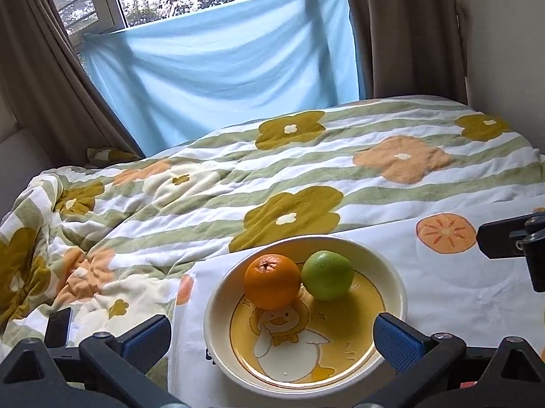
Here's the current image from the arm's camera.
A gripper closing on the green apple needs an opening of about 5.2 centimetres.
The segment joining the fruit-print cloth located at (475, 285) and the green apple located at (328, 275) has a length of 17.3 centimetres.
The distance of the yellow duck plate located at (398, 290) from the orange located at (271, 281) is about 12.6 centimetres.
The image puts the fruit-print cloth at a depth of 31.3 centimetres.
